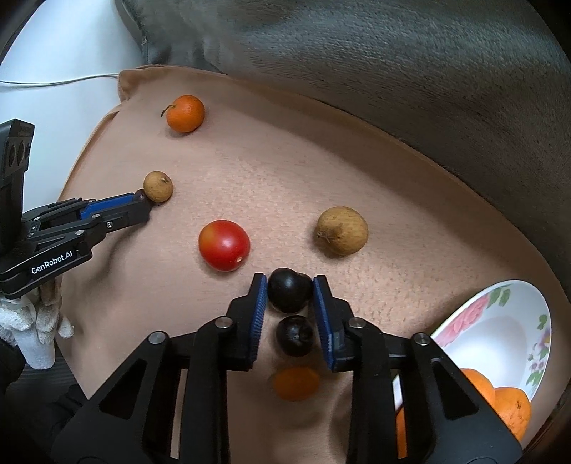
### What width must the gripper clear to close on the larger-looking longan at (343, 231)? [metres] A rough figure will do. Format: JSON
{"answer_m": 0.03}

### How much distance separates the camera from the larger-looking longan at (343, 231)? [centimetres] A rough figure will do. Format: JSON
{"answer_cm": 11}

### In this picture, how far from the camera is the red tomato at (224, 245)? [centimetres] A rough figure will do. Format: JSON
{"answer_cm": 12}

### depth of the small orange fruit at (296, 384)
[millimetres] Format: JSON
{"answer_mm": 102}

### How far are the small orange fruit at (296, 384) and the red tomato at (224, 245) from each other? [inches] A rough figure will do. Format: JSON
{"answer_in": 4}

